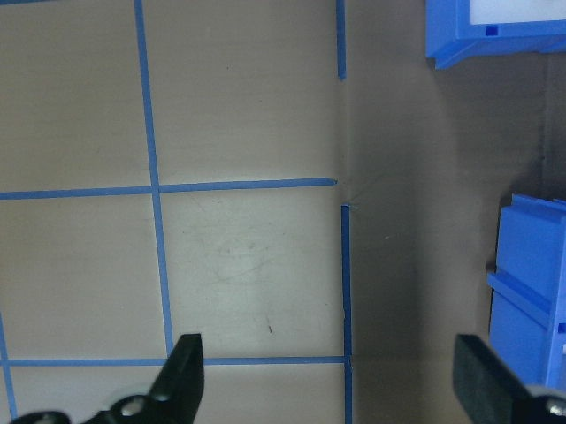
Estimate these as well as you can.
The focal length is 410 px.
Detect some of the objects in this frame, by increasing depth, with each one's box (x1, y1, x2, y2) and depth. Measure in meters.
1. blue plastic bin: [426, 0, 566, 69], 0.366 m
2. blue plastic bin: [488, 195, 566, 390], 0.423 m

